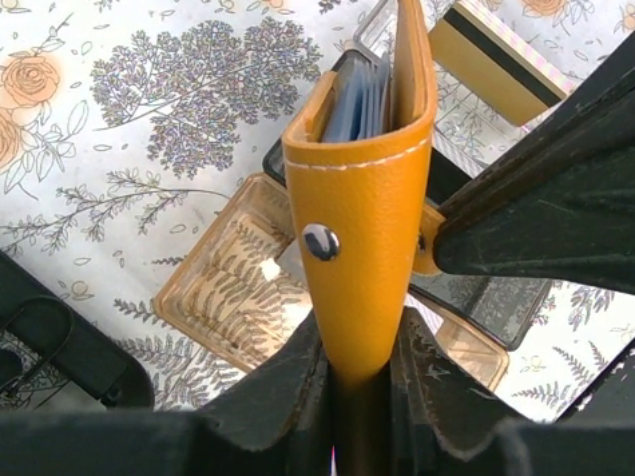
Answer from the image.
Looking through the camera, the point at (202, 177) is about 334 mm away.
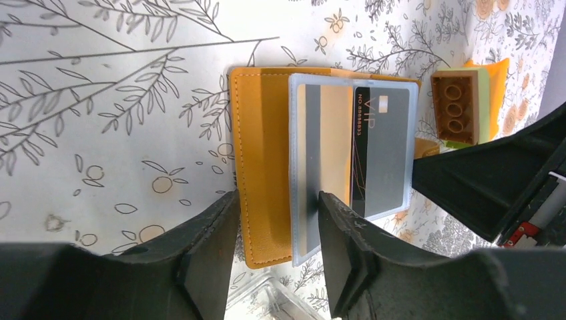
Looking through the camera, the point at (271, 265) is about 167 mm away.
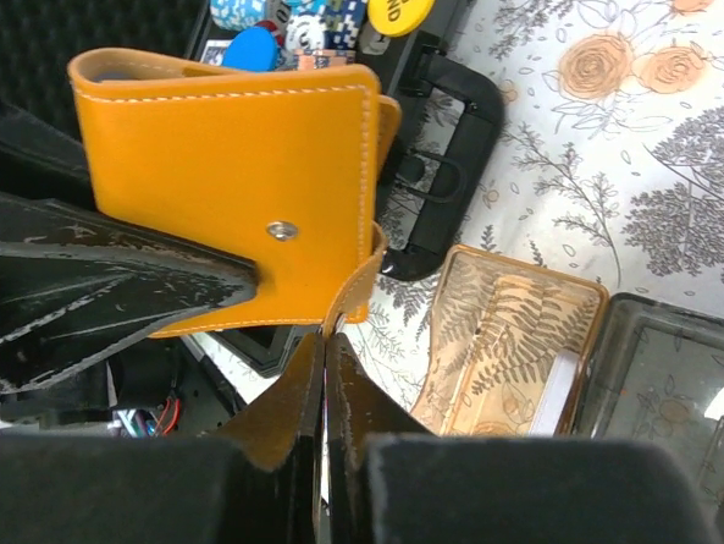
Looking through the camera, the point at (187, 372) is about 461 mm away.
